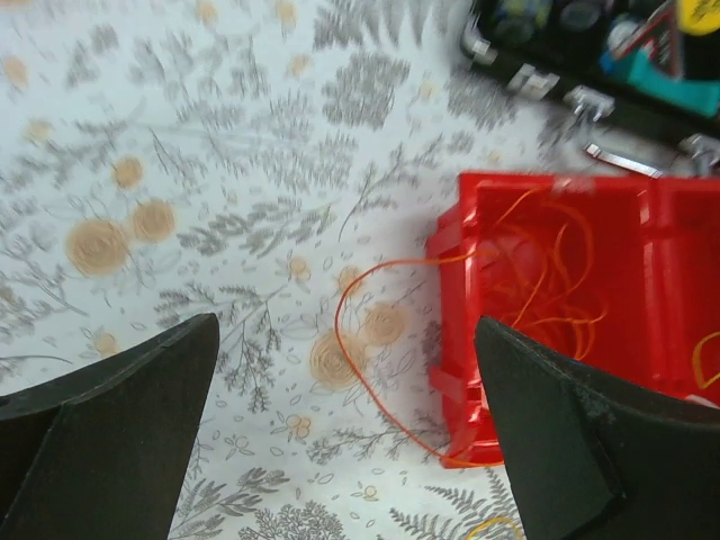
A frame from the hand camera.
the surface at (x=663, y=195)–the surface at (x=425, y=268) distance - 15.1 centimeters
distance camera to the surface at (x=548, y=443) - 9.6 centimeters
line length the surface at (x=488, y=347) to the surface at (x=57, y=276) - 28.9 centimeters
further back: the surface at (x=140, y=482) or the surface at (x=425, y=268) - the surface at (x=425, y=268)
the surface at (x=488, y=347) camera distance - 13.7 centimeters
the surface at (x=579, y=296) z-depth - 30.5 centimeters
